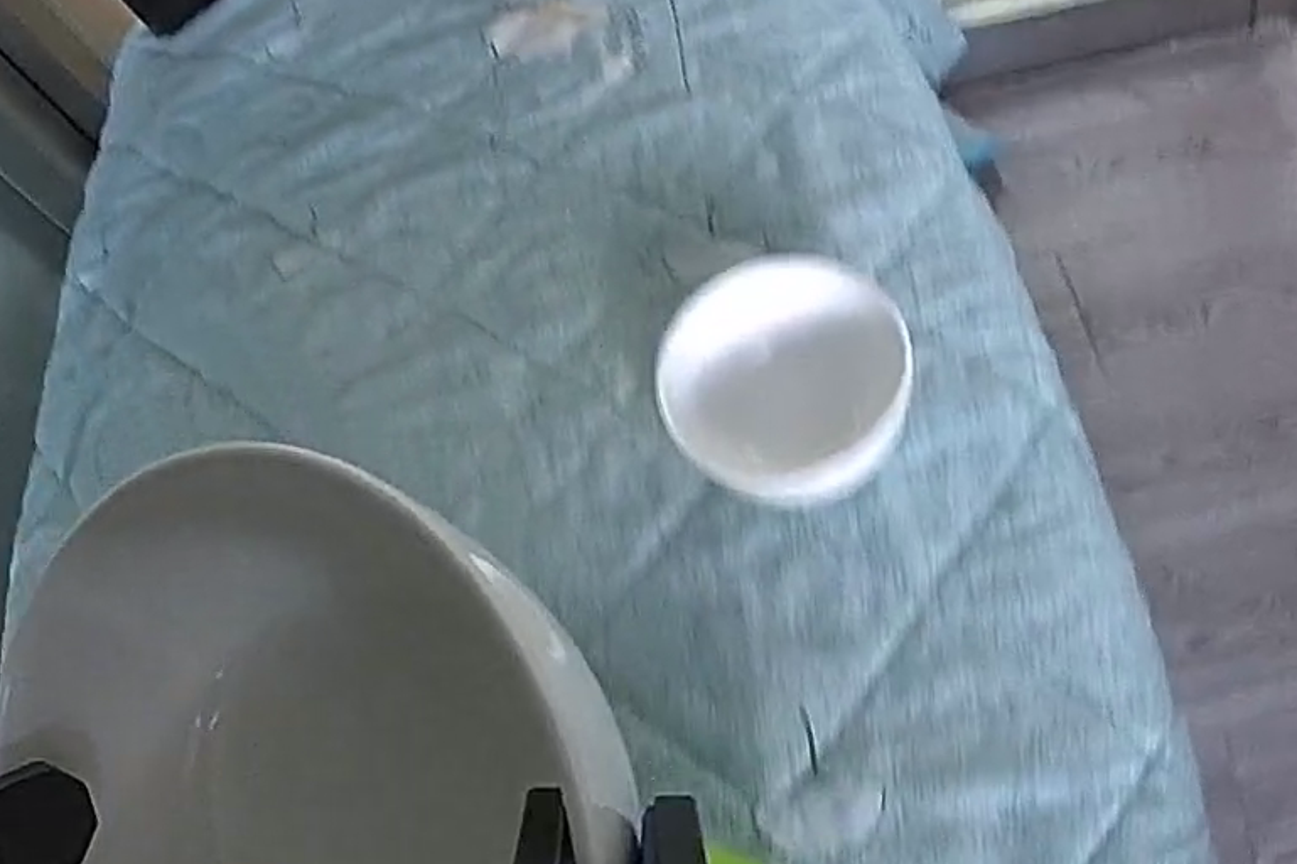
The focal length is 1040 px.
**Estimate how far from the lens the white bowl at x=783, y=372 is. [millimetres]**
Roughly 421 mm from the viewpoint.

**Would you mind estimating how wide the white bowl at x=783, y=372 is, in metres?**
Roughly 0.100 m.

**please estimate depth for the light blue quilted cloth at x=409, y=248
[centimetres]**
Roughly 56.2 cm from the viewpoint.

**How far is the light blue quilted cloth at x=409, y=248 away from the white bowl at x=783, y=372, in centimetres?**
Straight line: 25.2 cm.

